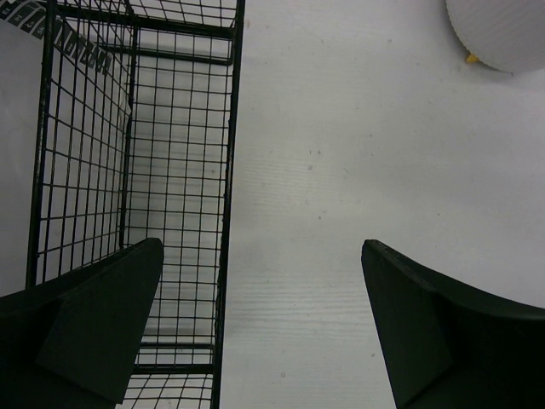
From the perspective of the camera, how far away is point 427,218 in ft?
1.030

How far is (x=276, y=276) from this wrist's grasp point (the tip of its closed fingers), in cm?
14.9

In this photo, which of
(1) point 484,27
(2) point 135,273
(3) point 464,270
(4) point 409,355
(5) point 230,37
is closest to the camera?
(4) point 409,355

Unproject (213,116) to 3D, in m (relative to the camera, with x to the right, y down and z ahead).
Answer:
(-0.052, -0.078, 0.282)

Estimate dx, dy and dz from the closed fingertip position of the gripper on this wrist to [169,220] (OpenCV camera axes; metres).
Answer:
(-0.082, -0.007, 0.128)

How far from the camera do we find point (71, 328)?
0.276 feet

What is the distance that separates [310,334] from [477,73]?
0.296 meters

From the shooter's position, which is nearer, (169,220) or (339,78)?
(169,220)

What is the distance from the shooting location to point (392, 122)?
0.308 metres

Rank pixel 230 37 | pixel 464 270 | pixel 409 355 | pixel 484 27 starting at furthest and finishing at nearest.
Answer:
pixel 464 270 > pixel 484 27 > pixel 230 37 > pixel 409 355

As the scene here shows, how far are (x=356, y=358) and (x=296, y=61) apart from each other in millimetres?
273

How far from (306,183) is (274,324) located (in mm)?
127

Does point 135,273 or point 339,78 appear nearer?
point 135,273

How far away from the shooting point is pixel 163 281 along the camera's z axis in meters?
0.276

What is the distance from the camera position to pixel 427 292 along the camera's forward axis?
87 mm

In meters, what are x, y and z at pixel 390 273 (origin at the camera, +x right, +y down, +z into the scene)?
(0.040, 0.022, 0.114)

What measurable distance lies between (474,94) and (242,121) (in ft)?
0.749

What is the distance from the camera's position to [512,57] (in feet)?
0.914

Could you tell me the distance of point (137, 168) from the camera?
27.3 cm

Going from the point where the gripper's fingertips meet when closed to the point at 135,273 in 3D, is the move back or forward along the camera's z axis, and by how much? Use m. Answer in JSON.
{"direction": "back", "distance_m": 0.026}

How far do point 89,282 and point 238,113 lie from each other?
8.60 inches

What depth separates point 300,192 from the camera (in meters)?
0.295

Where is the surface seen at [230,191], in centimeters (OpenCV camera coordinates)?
(-2.4, -0.9, 18.0)

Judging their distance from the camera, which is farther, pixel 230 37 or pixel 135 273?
pixel 230 37

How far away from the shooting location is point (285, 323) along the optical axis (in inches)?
11.57

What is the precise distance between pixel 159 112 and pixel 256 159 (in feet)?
0.294

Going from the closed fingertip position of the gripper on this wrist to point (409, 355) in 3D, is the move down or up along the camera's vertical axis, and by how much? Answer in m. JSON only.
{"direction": "down", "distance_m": 0.028}
